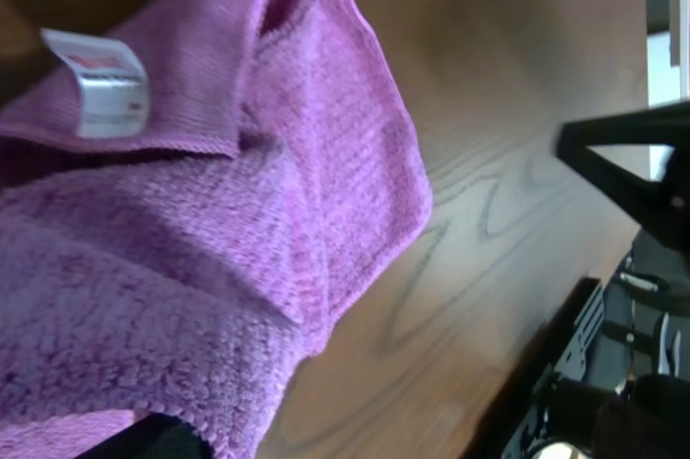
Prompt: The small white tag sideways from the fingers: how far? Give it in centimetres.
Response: left by 9.8

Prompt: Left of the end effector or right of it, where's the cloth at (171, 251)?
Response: left

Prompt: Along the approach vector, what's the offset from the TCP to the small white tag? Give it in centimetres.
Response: 9.0

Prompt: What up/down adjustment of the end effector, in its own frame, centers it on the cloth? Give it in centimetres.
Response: up by 1.3

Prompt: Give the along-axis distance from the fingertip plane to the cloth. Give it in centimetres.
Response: 5.1

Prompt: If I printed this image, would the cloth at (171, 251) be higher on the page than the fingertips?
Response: yes

